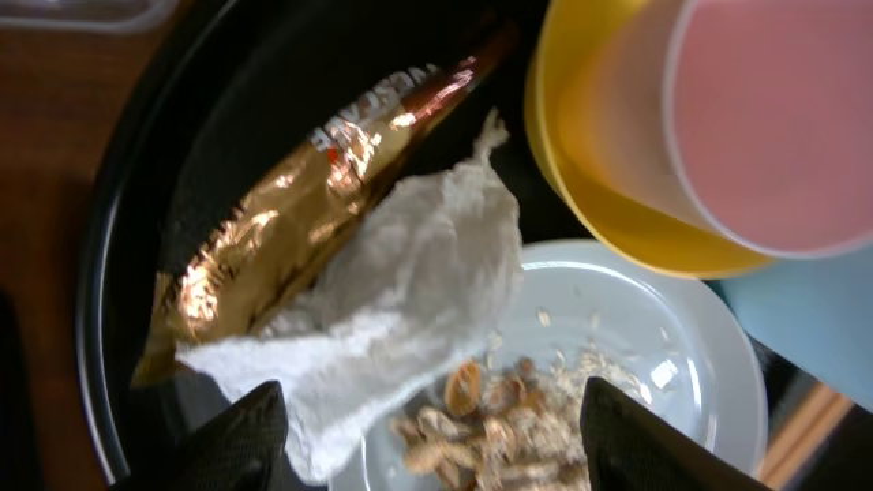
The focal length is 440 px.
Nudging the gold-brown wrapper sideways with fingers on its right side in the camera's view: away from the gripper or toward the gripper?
Away from the gripper.
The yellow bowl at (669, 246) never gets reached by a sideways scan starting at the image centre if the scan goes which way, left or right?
Left.
